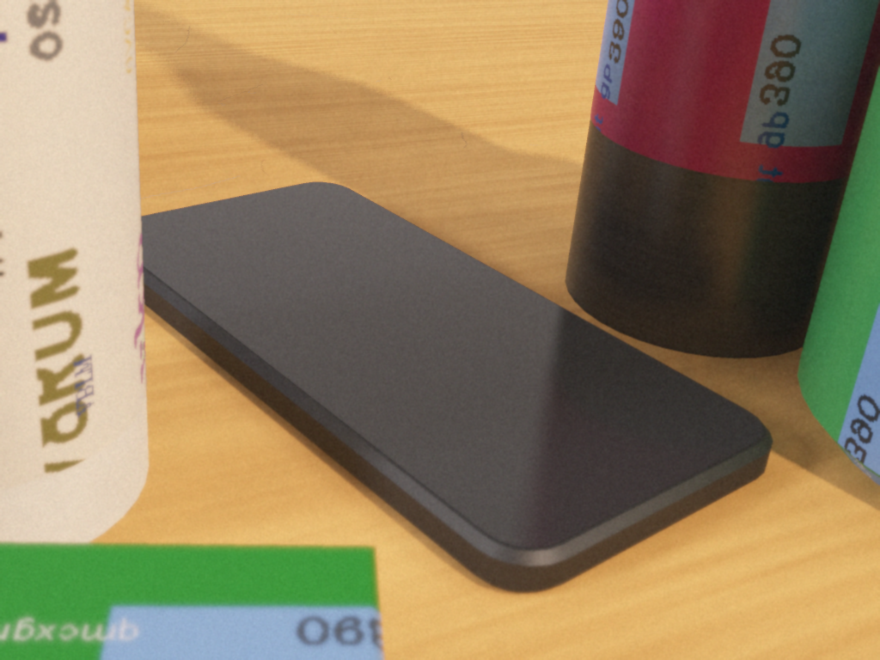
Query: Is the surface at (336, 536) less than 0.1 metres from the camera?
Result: no
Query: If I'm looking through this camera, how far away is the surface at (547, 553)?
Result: 0.171 metres
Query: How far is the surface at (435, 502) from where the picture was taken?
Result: 0.180 metres
